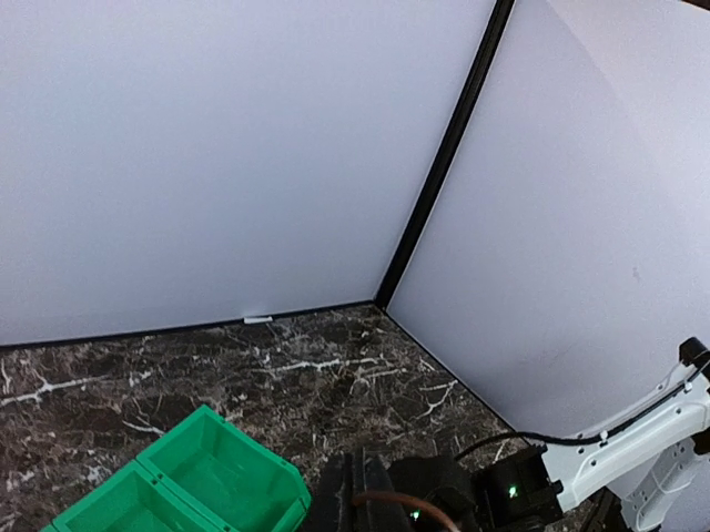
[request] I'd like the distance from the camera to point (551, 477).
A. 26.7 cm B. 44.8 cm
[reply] A
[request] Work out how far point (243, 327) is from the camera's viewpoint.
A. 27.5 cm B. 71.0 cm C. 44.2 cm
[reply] B
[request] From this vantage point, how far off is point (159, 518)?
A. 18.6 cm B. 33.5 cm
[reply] B
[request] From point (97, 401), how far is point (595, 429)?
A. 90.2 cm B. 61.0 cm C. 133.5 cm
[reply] B
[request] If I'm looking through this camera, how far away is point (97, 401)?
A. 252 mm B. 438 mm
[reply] B
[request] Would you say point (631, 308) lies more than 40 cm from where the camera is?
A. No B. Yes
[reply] B
